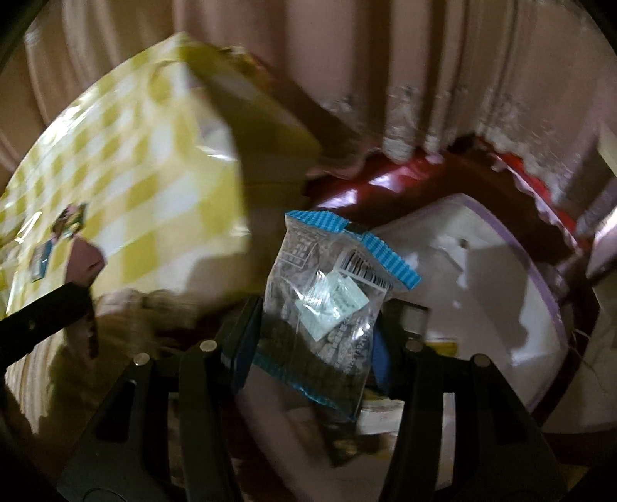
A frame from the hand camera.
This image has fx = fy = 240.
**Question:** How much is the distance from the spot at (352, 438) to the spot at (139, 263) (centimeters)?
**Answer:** 28.9 cm.

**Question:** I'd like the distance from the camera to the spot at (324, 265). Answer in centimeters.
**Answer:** 9.9 cm.

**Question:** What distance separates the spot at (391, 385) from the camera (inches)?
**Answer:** 2.4 in.

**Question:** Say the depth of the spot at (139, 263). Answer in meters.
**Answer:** 0.200 m.

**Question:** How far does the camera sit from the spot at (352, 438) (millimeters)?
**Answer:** 183 mm.

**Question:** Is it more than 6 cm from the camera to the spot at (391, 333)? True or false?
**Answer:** True.

